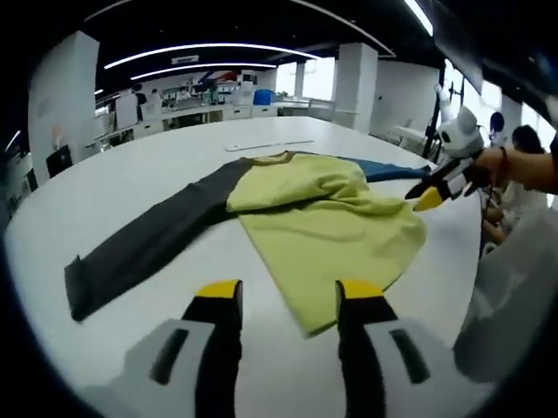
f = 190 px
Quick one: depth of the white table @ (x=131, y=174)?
Approximately 348mm
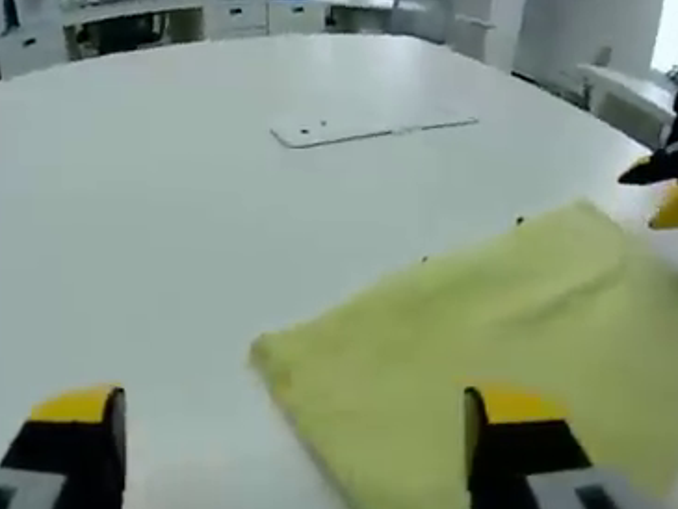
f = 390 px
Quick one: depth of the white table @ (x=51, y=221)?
Approximately 246mm
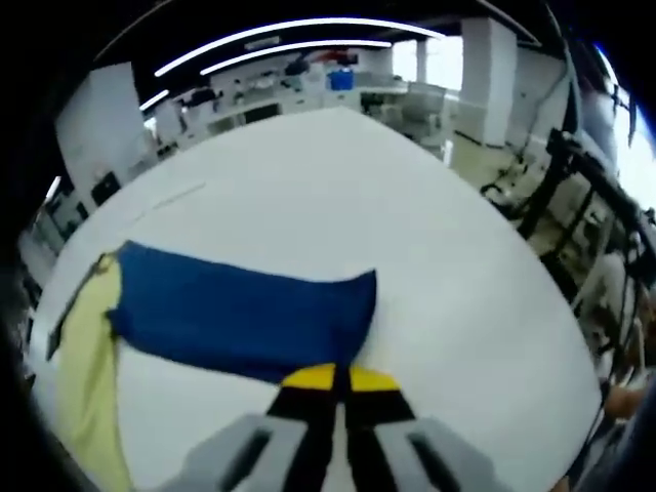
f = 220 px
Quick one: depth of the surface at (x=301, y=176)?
Approximately 297mm
